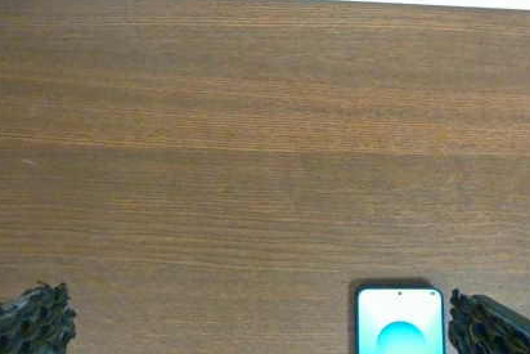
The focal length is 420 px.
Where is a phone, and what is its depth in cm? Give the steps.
Location: (402, 339)
Edge pixels: (356, 341), (444, 341)
Apparent size = 444 − 356 = 88 px
Actual size ≈ 7.5 cm
Depth = focal length × actual size ÷ apparent size = 420 × 7.5 ÷ 88 = 35.8 cm
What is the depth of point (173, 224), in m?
0.365
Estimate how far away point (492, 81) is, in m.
0.400
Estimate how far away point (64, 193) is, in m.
0.364
